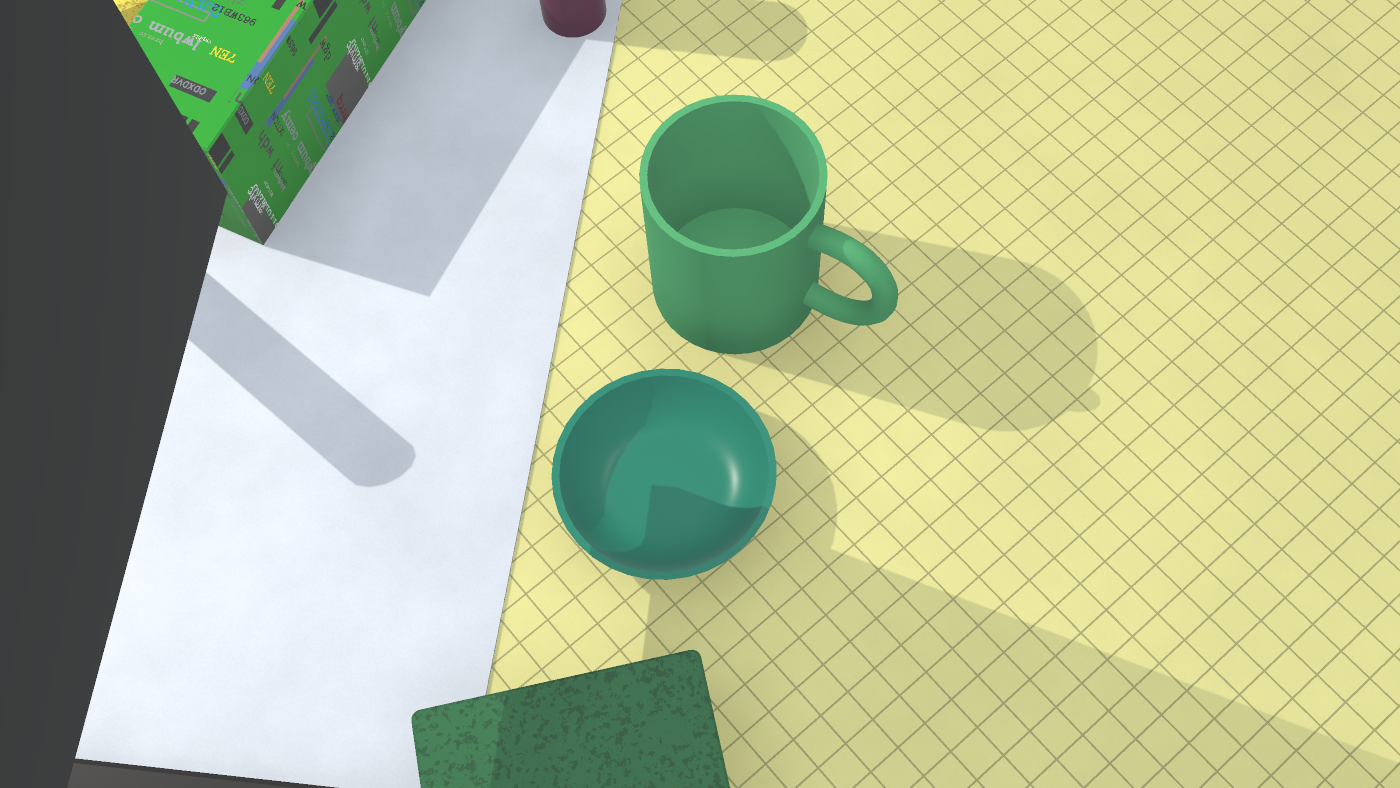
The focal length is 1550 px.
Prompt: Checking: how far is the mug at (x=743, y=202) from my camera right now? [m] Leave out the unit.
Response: 0.654

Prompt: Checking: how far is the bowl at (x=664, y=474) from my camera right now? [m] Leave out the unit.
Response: 0.612

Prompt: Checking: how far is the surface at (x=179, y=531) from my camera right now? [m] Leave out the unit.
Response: 0.611

